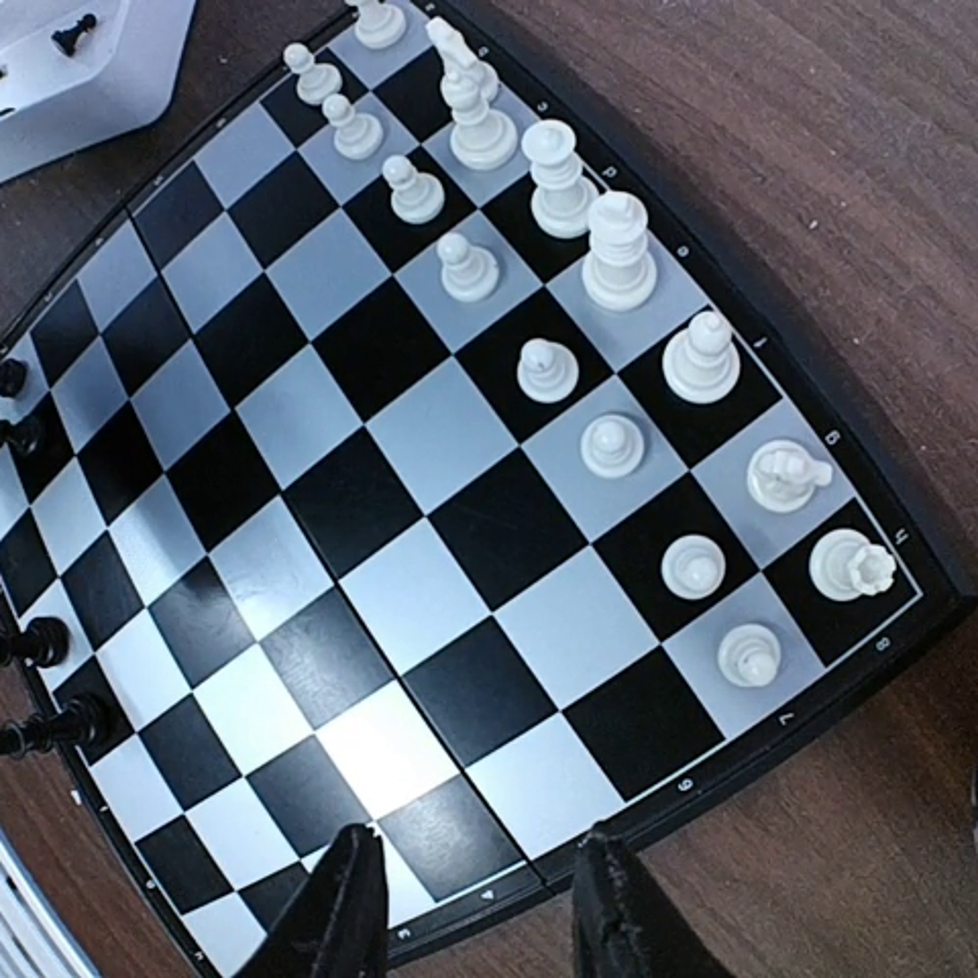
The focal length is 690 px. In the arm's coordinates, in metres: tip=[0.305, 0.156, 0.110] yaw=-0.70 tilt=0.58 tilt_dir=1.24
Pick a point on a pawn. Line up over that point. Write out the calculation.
Pawn: at (471, 274)
Where the gripper would land: (552, 729)
Offset right in the image ≈ -0.015 m
Offset up in the image ≈ 0.121 m
Image right, in the arm's axes = (cos(yaw), sin(yaw)) = (cos(-0.70), sin(-0.70)) = (0.765, -0.644)
Image up, in the arm's axes = (-sin(yaw), cos(yaw)) = (0.644, 0.765)
Move = offset right × image right + offset up × image up = -0.015 × (0.765, -0.644) + 0.121 × (0.644, 0.765) = (0.066, 0.102) m
Target = tip + move = (0.305, 0.156) + (0.066, 0.102) = (0.371, 0.258) m
Length of the move = √(0.066² + 0.102²) = 0.121 m
Lined up before the move (within 0.02 m)? 0.121 ≥ 0.02, so no
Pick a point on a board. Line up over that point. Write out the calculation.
Board: at (349, 585)
Where the gripper would land: (552, 729)
Offset right in the image ≈ -0.055 m
Offset up in the image ≈ 0.039 m
Image right, in the arm's axes = (cos(yaw), sin(yaw)) = (cos(-0.70), sin(-0.70)) = (0.765, -0.644)
Image up, in the arm's axes = (-sin(yaw), cos(yaw)) = (0.644, 0.765)
Move = offset right × image right + offset up × image up = -0.055 × (0.765, -0.644) + 0.039 × (0.644, 0.765) = (-0.017, 0.065) m
Target = tip + move = (0.305, 0.156) + (-0.017, 0.065) = (0.288, 0.221) m
Length of the move = √((-0.017)² + 0.065²) = 0.067 m
Lined up before the move (within 0.02 m)? 0.067 ≥ 0.02, so no
